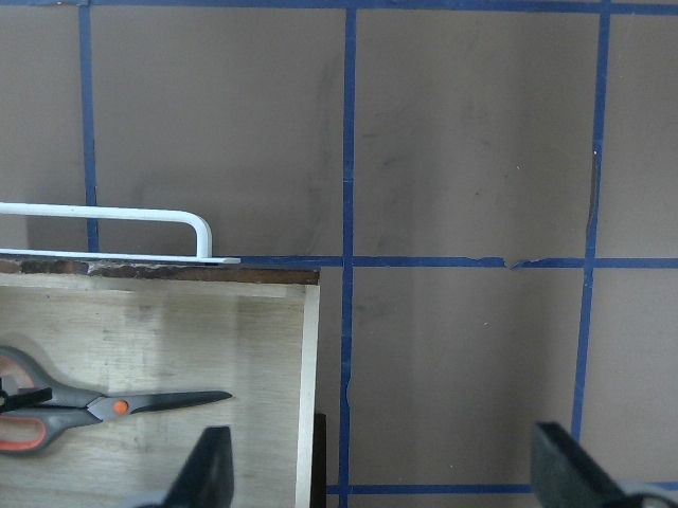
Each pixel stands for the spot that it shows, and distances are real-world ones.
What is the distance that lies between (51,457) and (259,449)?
156mm

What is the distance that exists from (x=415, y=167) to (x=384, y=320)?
0.502 feet

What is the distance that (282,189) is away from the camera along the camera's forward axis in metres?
0.470

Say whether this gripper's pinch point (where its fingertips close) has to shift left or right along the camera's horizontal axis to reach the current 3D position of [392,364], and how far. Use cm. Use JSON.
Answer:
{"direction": "right", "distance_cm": 3.7}

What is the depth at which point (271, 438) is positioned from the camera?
37.1 cm

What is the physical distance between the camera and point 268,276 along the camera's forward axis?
0.301 meters

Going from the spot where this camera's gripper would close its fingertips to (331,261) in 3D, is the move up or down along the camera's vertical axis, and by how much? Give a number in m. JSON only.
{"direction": "up", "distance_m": 0.049}

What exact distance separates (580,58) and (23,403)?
0.548 m

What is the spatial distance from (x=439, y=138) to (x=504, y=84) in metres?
0.079

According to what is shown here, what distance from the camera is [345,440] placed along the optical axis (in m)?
0.502

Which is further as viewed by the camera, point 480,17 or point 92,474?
point 480,17

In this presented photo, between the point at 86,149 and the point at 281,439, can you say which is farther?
the point at 86,149

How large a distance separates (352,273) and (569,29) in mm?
309

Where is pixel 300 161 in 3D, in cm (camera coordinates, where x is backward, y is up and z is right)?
(-46.7, 8.6, -4.3)

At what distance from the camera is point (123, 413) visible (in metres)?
0.361

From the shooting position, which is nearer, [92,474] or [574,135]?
[92,474]

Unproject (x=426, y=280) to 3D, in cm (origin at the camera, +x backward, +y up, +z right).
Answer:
(-48.5, -3.0, 8.1)

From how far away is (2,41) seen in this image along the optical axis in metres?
0.447

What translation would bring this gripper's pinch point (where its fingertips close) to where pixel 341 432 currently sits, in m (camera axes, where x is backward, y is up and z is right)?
(-0.341, -0.126, -0.014)

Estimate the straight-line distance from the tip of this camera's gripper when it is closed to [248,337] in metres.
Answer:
0.225

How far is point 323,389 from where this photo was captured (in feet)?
1.624

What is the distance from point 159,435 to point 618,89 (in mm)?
507

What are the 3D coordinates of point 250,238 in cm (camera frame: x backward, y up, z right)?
(-47.5, 1.2, -9.2)

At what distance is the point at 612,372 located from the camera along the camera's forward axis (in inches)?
19.73

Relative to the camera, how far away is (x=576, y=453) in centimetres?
12.3
